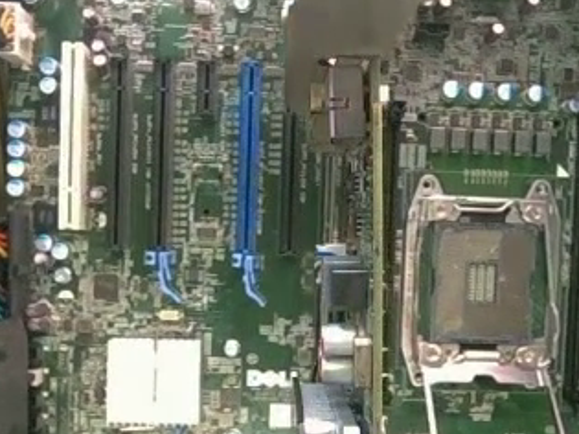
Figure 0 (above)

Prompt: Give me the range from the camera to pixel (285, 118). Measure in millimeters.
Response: ~350 mm

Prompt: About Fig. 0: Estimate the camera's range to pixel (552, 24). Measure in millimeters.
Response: ~359 mm

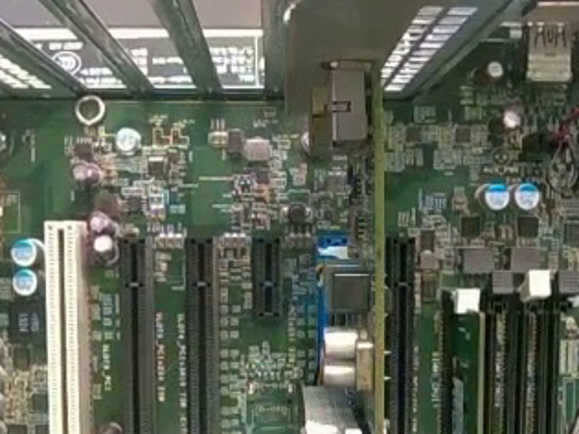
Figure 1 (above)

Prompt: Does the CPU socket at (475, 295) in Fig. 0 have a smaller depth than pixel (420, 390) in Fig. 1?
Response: Nope

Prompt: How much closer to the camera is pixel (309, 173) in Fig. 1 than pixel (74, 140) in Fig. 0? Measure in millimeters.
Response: 111 mm

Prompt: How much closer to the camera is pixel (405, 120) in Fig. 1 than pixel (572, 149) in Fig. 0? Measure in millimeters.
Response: 126 mm

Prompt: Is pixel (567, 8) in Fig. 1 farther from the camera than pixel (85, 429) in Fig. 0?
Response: Nope

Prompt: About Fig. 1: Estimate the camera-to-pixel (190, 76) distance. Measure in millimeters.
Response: ~203 mm

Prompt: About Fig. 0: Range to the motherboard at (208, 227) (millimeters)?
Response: ~351 mm

